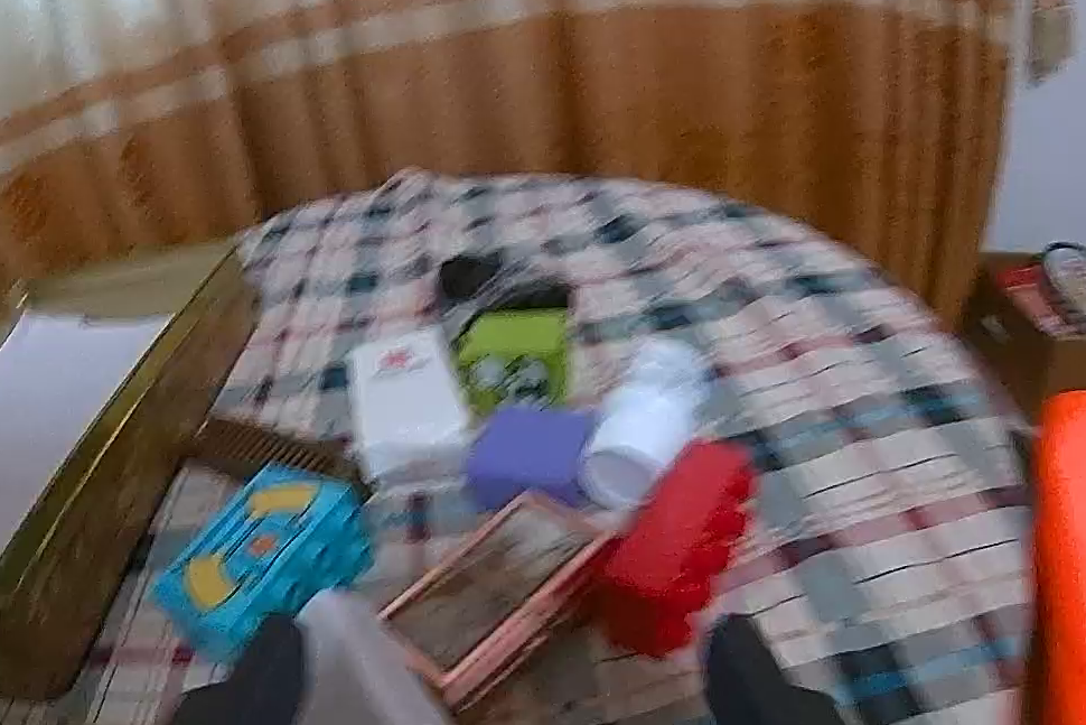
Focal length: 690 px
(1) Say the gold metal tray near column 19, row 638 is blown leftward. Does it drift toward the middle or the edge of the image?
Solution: the edge
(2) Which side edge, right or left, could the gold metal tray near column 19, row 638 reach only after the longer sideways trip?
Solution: right
